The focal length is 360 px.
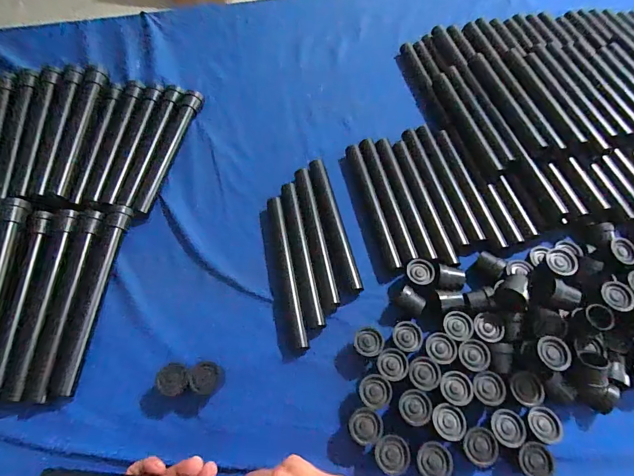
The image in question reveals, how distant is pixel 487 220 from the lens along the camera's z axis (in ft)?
1.679

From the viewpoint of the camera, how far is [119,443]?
0.385 metres

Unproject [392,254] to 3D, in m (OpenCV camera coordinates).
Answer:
(0.103, 0.023, 0.490)

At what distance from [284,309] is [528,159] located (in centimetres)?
41.8

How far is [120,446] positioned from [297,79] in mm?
615

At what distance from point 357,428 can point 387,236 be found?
0.805 ft

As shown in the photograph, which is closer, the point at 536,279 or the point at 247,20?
the point at 536,279

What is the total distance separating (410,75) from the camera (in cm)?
67.0

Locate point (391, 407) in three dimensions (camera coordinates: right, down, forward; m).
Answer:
(0.080, 0.183, 0.388)

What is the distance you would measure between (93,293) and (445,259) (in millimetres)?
461

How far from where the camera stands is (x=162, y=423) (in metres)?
0.395

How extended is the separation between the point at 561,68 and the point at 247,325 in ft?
2.067

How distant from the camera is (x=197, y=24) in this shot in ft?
2.473

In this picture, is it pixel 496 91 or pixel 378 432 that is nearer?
pixel 378 432

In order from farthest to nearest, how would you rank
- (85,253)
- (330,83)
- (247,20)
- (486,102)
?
(247,20) > (330,83) > (486,102) > (85,253)

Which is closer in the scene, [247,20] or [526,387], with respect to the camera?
[526,387]

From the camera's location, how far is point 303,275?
474 millimetres

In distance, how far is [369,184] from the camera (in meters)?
0.542

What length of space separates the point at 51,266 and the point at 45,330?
0.084m

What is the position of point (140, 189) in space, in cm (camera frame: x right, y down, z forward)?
(-26.6, -7.3, 54.2)

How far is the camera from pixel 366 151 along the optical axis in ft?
1.863

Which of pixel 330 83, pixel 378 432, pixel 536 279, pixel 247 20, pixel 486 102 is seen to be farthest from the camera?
pixel 247 20

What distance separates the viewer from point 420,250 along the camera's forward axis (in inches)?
19.46
